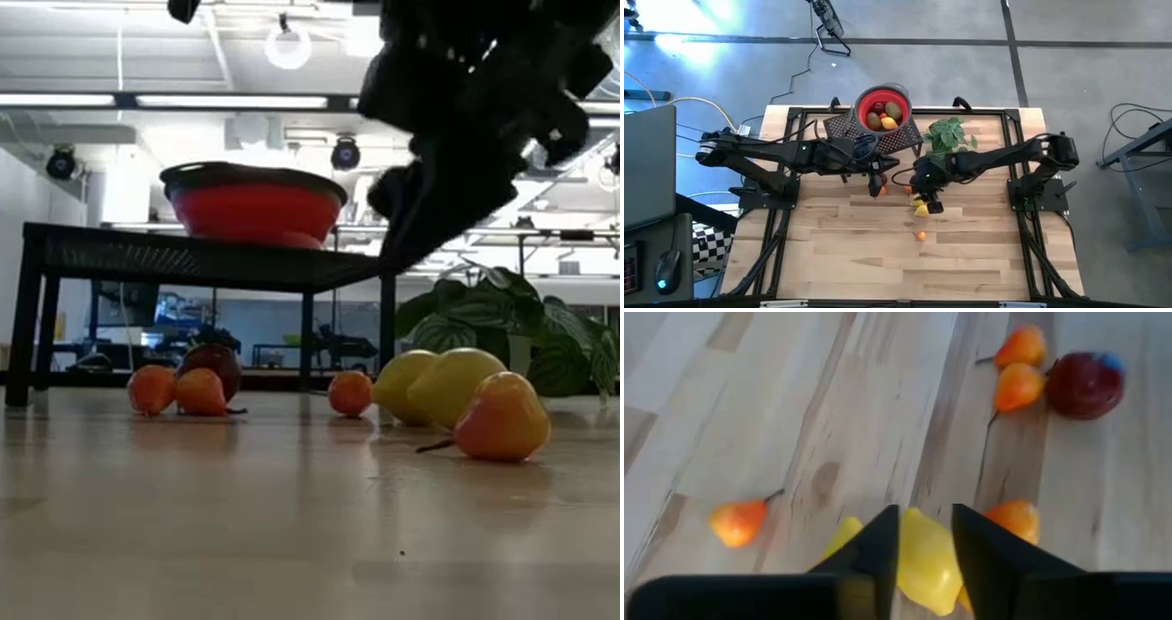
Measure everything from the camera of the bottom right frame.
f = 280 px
The dark red fruit near x=1084, y=384: left or right of the hand? right
The orange fruit near x=1014, y=518: left or right of the hand? right
Find the depth of the dark red fruit near x=1084, y=384. Round it. 18 cm
How far is the orange fruit near x=1014, y=518 from where the picture was taken? Round it. 17 cm
From the tips of the fingers, how far is it to the lemon near x=923, y=560? Round it. 6 cm
